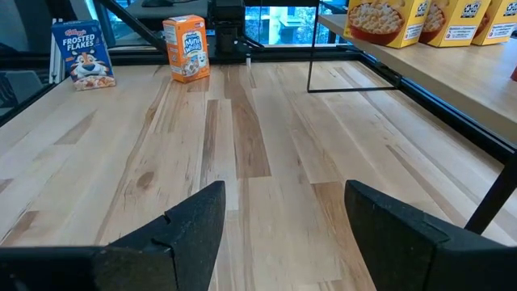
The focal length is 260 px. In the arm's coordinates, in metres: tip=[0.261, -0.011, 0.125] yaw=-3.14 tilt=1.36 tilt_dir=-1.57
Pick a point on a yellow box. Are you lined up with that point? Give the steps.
Yellow box: at (496, 27)
Spot straight below the gripper: below the image
Gap right in the image ≈ 0.242 m
Gap up in the image ≈ 0.226 m
Image right, in the arm's axes = (cos(yaw), sin(yaw)) = (cos(-3.14), sin(-3.14)) = (-1.000, -0.002)
Image up, in the arm's axes = (-sin(yaw), cos(yaw)) = (0.002, -1.000)
Move = gap right × image right + gap up × image up = 0.242 × (-1.000, -0.002) + 0.226 × (0.002, -1.000) = (-0.242, -0.226) m
Target = tip + move = (0.261, -0.011) + (-0.242, -0.226) = (0.019, -0.237) m
Length of the move = √((-0.242)² + (-0.226)²) = 0.331 m
Lined up (within 0.02 m)? 0.331 ≥ 0.02, so no
